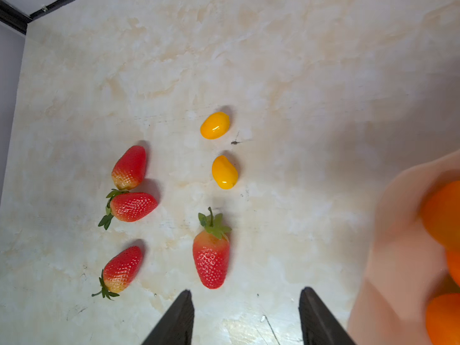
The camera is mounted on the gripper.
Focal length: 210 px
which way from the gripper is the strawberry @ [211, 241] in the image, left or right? left
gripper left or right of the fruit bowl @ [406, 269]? left
